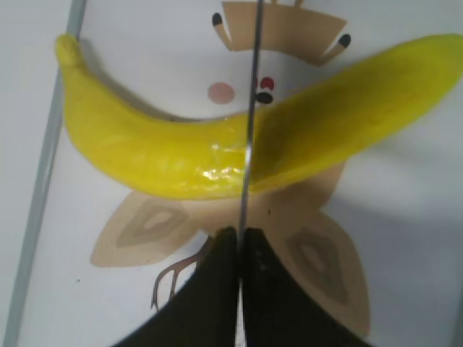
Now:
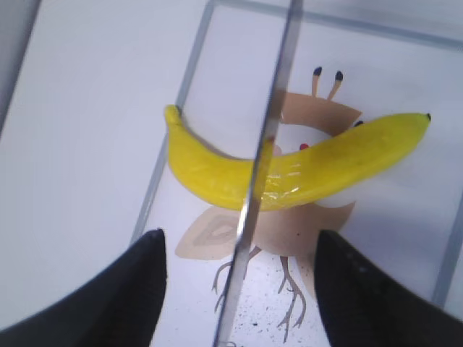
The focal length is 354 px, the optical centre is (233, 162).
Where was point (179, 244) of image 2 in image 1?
[96, 248]
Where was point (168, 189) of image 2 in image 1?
[67, 167]
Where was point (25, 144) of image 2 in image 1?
out of view
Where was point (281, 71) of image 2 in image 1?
out of view
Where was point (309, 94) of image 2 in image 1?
[267, 1]
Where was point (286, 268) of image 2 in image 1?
hidden
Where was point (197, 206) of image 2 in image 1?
[117, 188]
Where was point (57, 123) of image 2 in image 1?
out of view
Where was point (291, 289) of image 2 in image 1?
hidden
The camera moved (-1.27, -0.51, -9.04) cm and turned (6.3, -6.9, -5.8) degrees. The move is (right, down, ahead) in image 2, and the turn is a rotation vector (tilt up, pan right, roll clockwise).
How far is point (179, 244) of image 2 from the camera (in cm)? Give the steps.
Match in image 1: (96, 248)
Lens distortion: small
Corrected for the turn = (96, 248) rotated by (-6.3, 6.9, 5.8) degrees = (130, 274)
Disparity in x = 130 - 179 = -49 px
Pixels from centre = 130 - 233 = -103 px
Depth = (focal length × move right - pixels from centre × move ahead) / disparity = (354 × (-1.27) - (-103) × (-9.04)) / (-49) = (-449.58 - 931.12) / (-49) = -1380.7 / (-49) = 28.2 cm
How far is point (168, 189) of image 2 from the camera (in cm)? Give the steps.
Match in image 1: (67, 167)
Lens distortion: small
Corrected for the turn = (67, 167) rotated by (-6.3, 6.9, 5.8) degrees = (114, 191)
Disparity in x = 114 - 168 = -54 px
Pixels from centre = 114 - 233 = -119 px
Depth = (focal length × move right - pixels from centre × move ahead) / disparity = (354 × (-1.27) - (-119) × (-9.04)) / (-54) = (-449.58 - 1075.76) / (-54) = -1525.34 / (-54) = 28.2 cm
